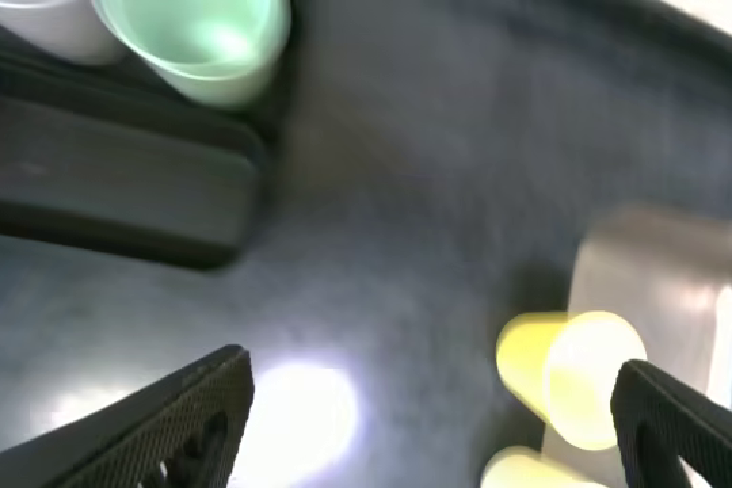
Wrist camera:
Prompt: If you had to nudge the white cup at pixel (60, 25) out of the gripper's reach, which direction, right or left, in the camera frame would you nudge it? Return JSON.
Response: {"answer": "left"}

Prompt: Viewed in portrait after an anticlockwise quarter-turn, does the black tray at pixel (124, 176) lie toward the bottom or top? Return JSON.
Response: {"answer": "bottom"}

